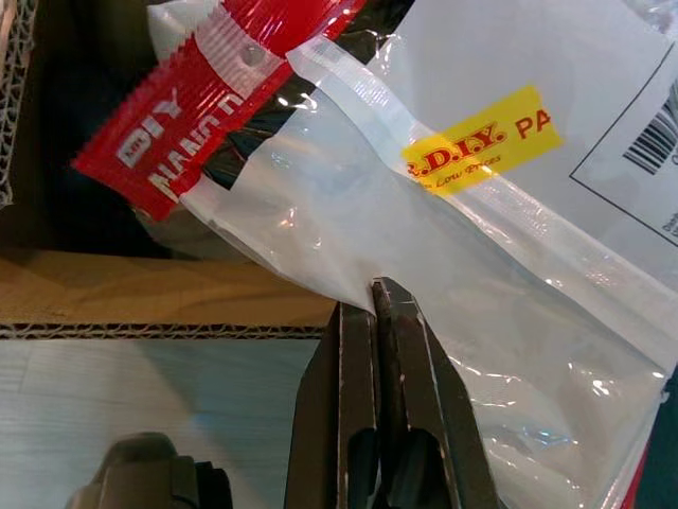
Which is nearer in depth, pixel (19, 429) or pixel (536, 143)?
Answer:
pixel (536, 143)
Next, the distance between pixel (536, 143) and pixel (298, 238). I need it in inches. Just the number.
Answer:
2.6
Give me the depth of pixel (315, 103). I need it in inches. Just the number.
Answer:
4.0
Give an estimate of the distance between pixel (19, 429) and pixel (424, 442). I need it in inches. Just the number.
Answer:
20.7
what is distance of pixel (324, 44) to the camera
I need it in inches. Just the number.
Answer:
4.1
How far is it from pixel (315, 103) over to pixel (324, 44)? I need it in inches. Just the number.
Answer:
0.6
